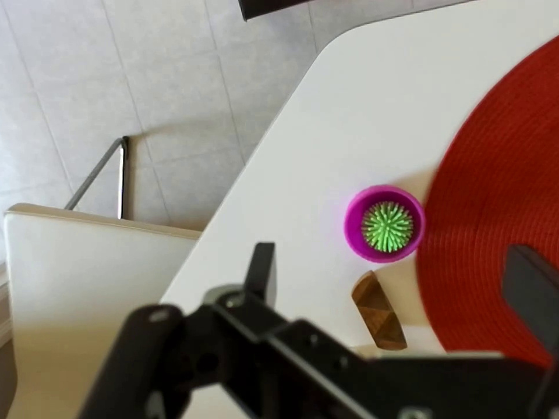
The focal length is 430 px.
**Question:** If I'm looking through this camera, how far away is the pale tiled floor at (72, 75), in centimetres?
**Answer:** 109.2 cm

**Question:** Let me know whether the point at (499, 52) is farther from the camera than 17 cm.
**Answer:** yes

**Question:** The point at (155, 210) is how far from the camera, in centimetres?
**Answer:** 119.2 cm

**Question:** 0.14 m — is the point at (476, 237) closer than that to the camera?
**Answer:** no

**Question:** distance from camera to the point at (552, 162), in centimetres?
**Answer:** 30.6 cm

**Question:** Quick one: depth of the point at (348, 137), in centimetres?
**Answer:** 31.8 cm

